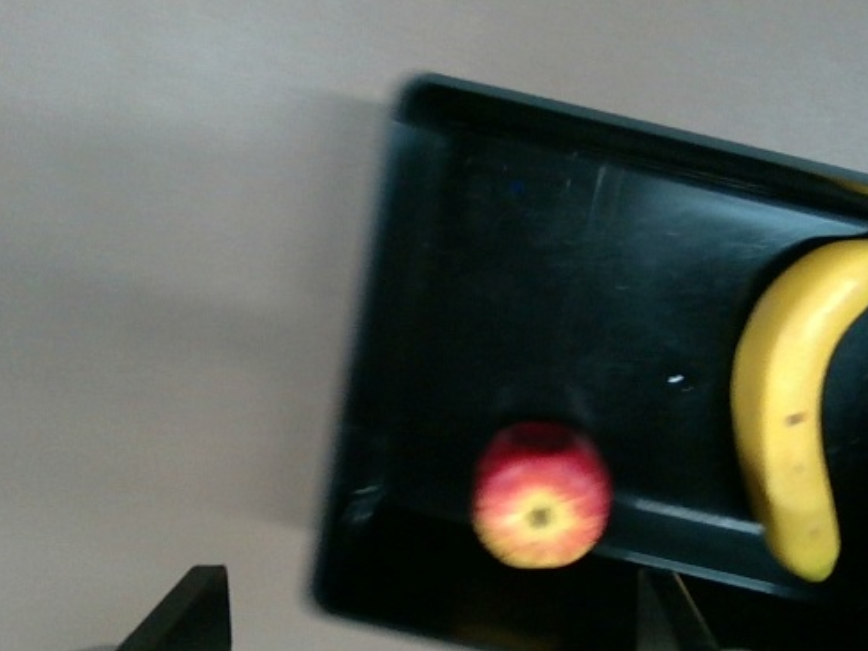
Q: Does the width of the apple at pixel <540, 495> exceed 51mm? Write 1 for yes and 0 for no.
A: 1
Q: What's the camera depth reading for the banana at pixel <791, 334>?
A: The camera is 331mm from the banana at pixel <791, 334>.
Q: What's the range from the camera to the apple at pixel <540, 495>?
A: Around 336mm.
